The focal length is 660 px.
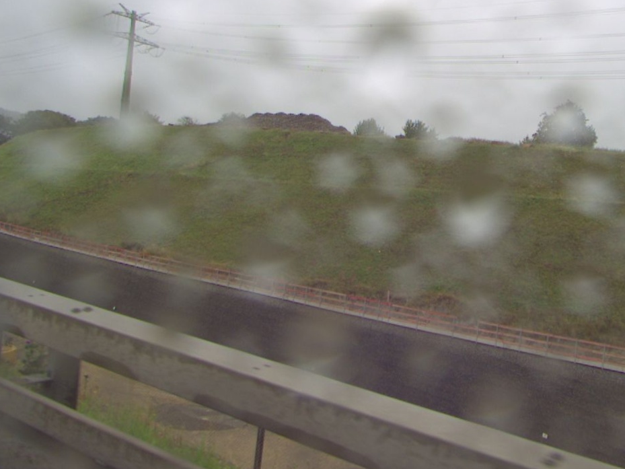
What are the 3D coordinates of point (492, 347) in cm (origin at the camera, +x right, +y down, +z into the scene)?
(1180, 717, 4267)

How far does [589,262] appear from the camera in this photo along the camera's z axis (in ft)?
157

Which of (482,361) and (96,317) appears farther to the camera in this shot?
(96,317)

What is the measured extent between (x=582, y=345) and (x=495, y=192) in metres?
26.1

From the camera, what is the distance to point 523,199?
58097 mm

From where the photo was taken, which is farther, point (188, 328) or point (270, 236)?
point (270, 236)

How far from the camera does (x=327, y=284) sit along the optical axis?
57966mm

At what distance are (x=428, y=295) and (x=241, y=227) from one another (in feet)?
96.1

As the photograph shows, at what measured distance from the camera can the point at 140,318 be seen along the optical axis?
230ft

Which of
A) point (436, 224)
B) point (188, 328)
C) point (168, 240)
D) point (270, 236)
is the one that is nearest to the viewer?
point (436, 224)

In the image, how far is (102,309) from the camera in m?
75.3

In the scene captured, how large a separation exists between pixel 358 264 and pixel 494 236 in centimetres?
1210

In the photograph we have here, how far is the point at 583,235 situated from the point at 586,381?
1616 cm

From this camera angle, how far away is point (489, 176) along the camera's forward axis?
6783 centimetres

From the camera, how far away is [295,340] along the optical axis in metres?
54.5

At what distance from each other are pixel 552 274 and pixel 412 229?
15.9 meters

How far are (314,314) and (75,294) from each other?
3788 centimetres

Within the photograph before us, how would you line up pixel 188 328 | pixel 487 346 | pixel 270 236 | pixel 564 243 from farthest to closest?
1. pixel 270 236
2. pixel 188 328
3. pixel 564 243
4. pixel 487 346

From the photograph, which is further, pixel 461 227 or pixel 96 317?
pixel 96 317

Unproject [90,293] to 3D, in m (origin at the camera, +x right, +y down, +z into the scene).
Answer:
(-24.24, 6.16, 77.83)

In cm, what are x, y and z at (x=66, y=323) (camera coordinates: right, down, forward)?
(-2392, 840, 6980)

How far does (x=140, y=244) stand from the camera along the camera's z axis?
3162 inches

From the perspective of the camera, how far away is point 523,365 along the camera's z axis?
41081 millimetres
